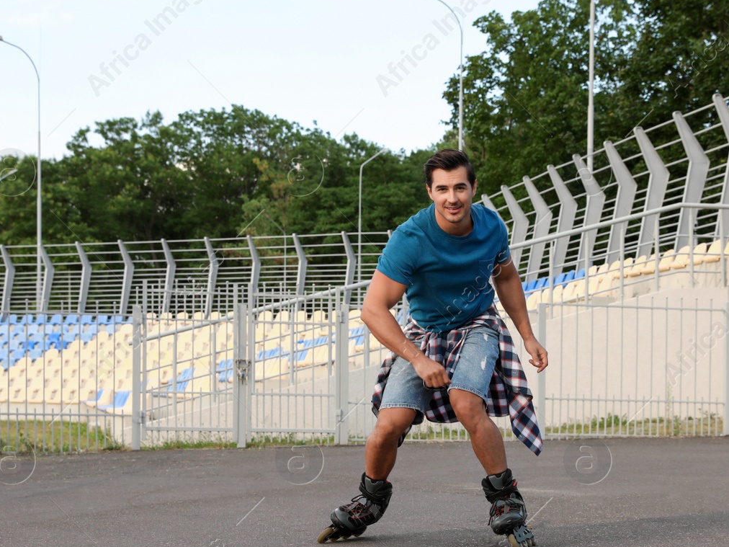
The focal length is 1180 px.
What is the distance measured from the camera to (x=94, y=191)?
198ft

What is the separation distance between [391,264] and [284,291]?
74.7 ft

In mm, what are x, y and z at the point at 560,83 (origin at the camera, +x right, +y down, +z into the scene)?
(5318, -5173, 31910)

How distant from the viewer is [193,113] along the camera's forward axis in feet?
212

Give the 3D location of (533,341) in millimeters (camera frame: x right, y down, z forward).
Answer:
(734, 294, 5072)

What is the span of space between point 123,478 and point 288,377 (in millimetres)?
3940

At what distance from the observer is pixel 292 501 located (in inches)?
269

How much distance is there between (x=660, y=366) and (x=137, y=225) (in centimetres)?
5022

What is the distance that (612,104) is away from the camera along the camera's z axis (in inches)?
1084

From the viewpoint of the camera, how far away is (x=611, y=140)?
1092 inches

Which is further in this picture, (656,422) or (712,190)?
(712,190)

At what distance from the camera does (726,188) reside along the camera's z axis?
17005 mm

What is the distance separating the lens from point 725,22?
26068 mm

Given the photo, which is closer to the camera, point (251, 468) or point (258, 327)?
point (251, 468)

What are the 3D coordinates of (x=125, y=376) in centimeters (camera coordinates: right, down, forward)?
(-423, 183, 2114)

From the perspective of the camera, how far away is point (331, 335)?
12.2 meters

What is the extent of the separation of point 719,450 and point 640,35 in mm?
19580

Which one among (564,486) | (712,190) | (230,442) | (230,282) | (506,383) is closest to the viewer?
(506,383)

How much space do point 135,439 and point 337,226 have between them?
33.7m

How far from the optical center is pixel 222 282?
29.3 meters

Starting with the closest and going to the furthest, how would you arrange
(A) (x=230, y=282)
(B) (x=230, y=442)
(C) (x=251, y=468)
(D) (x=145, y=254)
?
(C) (x=251, y=468) < (B) (x=230, y=442) < (A) (x=230, y=282) < (D) (x=145, y=254)

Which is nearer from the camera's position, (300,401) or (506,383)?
(506,383)

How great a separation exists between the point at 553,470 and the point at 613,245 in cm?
1246
